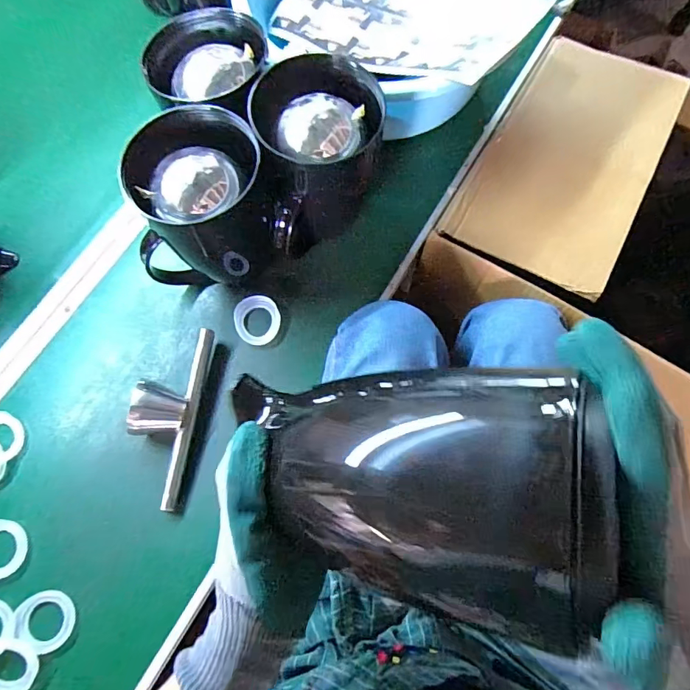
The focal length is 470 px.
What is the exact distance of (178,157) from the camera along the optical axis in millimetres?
458

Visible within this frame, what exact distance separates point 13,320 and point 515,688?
31.08 inches

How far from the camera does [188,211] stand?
465mm

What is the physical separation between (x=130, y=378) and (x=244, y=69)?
373mm

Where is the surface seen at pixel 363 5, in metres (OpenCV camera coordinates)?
(0.025, -0.458, 0.633)

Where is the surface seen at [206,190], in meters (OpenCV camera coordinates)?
(-0.138, -0.155, 0.469)

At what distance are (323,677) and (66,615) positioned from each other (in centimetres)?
29.4

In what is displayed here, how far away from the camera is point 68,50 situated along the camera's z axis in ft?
2.94

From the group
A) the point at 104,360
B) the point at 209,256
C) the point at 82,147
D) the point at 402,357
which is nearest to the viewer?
the point at 402,357

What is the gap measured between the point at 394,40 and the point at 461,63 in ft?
0.40

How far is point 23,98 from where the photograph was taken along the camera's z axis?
80.3cm

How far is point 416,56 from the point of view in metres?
0.57

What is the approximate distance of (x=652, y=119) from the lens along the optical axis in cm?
62.4

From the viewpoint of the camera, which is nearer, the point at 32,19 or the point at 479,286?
the point at 479,286

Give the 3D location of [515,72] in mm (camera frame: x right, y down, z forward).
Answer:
(255, -408, 701)

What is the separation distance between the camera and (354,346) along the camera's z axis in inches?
19.59

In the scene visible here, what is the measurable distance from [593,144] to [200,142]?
509 mm

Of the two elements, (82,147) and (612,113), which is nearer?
(612,113)

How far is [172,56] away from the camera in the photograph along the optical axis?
49.9cm

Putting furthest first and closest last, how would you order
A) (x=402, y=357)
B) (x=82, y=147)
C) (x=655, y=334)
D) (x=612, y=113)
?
1. (x=82, y=147)
2. (x=655, y=334)
3. (x=612, y=113)
4. (x=402, y=357)

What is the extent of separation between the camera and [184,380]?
1.788 feet

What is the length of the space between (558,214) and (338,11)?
40.1 cm

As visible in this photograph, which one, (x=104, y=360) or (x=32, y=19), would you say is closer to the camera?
(x=104, y=360)
